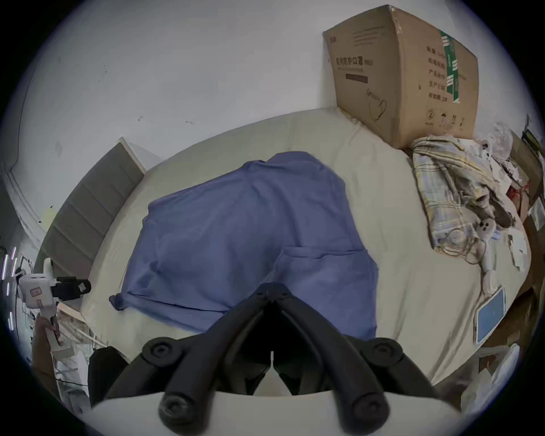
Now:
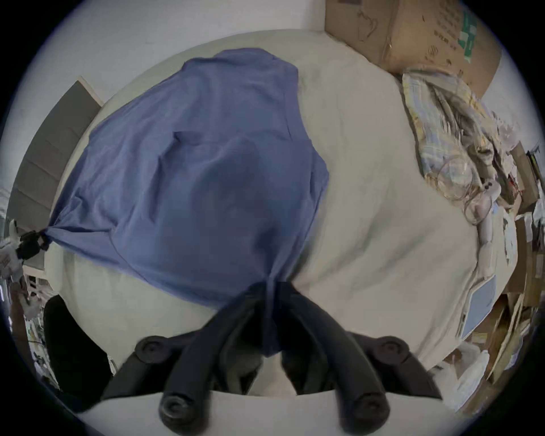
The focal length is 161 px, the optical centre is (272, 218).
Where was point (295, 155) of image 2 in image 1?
[358, 260]
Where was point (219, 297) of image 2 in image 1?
hidden
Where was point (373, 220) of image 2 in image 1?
[404, 290]
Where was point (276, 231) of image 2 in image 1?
[355, 308]
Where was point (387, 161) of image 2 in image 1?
[410, 249]
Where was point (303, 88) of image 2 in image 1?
[350, 199]
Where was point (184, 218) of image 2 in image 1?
hidden
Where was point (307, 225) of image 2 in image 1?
[371, 301]
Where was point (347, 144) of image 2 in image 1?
[386, 245]
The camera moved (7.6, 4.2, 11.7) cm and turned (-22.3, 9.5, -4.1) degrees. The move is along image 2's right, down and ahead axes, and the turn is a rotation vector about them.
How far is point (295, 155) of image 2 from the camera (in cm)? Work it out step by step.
In image 1: (358, 260)
Lens distortion: too large to triangulate
Depth ≈ 15.2 cm
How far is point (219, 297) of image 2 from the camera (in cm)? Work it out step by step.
In image 1: hidden, so can't triangulate
Depth ≈ 12.0 cm
